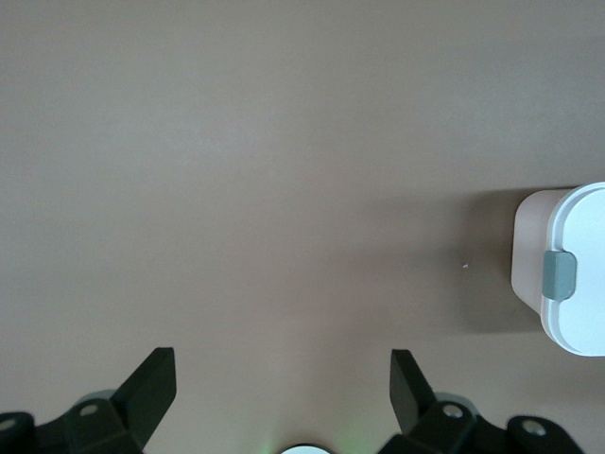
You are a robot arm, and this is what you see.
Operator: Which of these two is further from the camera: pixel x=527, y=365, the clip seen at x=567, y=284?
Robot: pixel x=527, y=365
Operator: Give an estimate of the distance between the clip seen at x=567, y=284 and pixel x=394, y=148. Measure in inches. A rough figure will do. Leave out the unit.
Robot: 12
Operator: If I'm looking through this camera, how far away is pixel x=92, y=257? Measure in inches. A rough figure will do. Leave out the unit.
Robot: 26
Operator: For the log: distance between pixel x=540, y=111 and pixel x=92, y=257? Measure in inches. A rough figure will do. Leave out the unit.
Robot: 32
